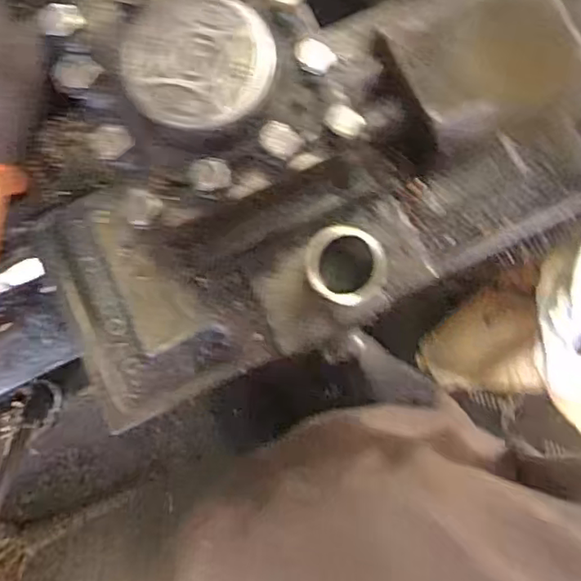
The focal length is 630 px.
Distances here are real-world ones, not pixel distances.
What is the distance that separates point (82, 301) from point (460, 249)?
33.3 cm

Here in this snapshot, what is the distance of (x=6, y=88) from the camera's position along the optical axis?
1.242ft

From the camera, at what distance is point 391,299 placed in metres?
0.541

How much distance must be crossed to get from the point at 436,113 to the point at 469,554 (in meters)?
0.306

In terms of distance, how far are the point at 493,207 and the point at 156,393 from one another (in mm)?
337

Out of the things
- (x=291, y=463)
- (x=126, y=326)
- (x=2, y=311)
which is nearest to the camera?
(x=291, y=463)

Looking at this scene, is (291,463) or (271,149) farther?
(291,463)

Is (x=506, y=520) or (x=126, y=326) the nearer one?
(x=506, y=520)

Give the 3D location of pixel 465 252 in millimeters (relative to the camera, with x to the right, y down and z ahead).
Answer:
(152, -38, 556)

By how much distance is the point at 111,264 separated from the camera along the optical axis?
557 millimetres

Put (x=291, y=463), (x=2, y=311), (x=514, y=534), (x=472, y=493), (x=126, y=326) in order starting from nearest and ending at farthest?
(x=514, y=534), (x=472, y=493), (x=291, y=463), (x=126, y=326), (x=2, y=311)

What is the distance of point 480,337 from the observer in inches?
45.76

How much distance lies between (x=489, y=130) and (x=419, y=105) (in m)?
0.063

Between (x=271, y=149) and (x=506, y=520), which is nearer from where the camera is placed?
(x=506, y=520)

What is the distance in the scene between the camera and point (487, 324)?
1169 mm

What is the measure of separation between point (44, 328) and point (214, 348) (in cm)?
21.4

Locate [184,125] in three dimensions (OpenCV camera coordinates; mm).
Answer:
(-60, -95, 345)

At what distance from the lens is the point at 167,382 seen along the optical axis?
559 mm

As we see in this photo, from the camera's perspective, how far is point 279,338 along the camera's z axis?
1.808 feet

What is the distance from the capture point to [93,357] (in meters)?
0.560

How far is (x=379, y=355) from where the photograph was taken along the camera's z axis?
3.136 feet

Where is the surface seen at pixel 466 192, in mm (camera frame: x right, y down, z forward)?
(159, -93, 568)

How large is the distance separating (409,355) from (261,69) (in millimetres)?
1182
